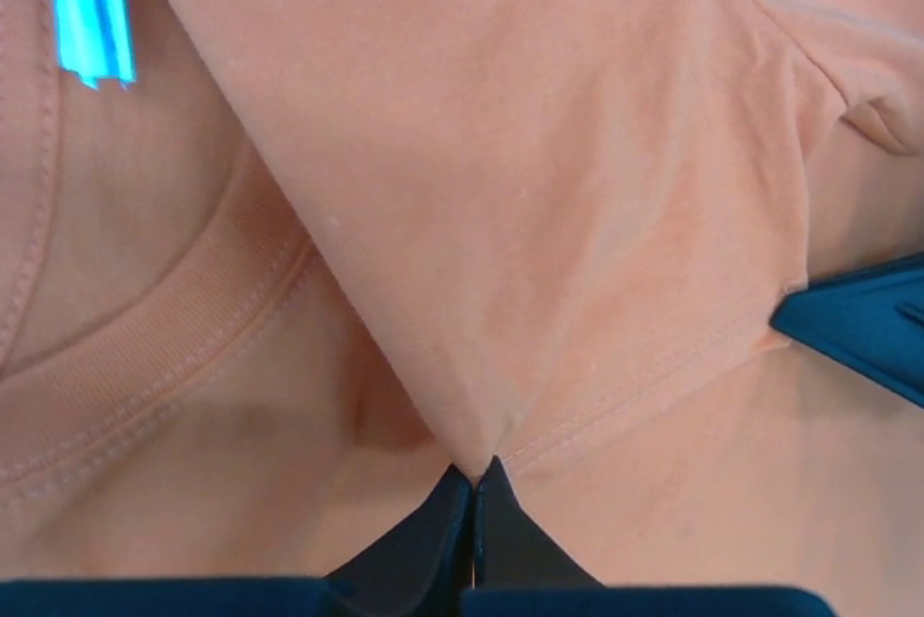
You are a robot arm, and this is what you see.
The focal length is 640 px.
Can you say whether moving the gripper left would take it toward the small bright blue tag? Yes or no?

yes

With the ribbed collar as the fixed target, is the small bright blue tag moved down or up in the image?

down

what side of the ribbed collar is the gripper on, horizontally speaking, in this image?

right

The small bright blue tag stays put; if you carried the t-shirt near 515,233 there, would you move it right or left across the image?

left

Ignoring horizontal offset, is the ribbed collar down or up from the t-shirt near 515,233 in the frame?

down

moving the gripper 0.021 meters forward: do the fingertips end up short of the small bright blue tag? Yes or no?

yes

